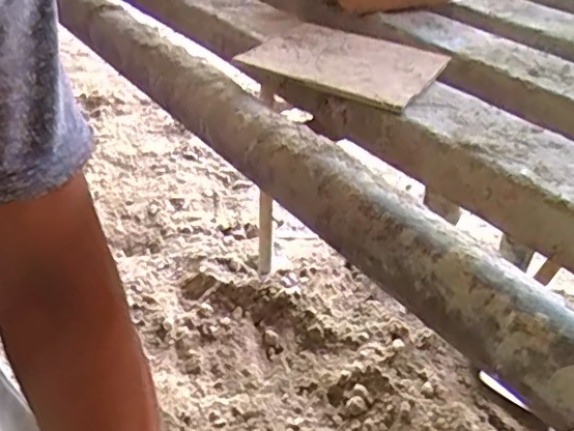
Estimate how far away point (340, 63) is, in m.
0.380
